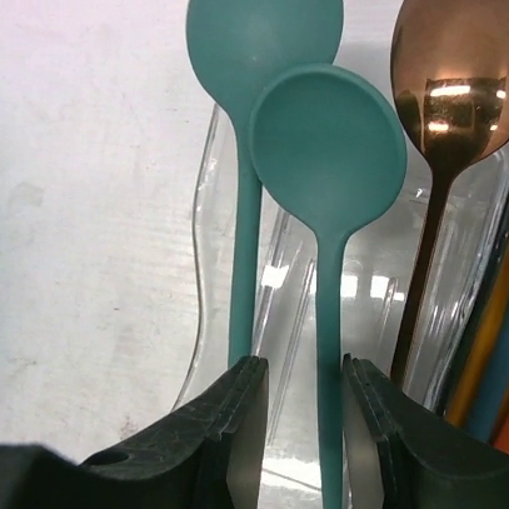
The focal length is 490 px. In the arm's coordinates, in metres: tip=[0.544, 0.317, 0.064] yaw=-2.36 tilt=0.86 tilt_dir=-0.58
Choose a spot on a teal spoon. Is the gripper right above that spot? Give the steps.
Teal spoon: pixel (325, 134)
Spot straight below the gripper: (325, 341)
Error right in the picture ~ 0.013 m
Error up in the picture ~ 0.060 m
Picture right, in the arm's axes = (cos(yaw), sin(yaw)) = (cos(-2.36), sin(-2.36)) = (-0.710, -0.704)
Picture up, in the arm's axes = (-sin(yaw), cos(yaw)) = (0.704, -0.710)
Move = error right * picture right + error up * picture up = 0.013 * (-0.710, -0.704) + 0.060 * (0.704, -0.710) = (0.033, -0.052) m
Target = tip + move = (0.544, 0.317) + (0.033, -0.052) = (0.577, 0.265) m
Distance to move = sqrt(0.033**2 + (-0.052)**2) = 0.062 m
Lined up (within 0.02 m)? 0.062 >= 0.02, so no
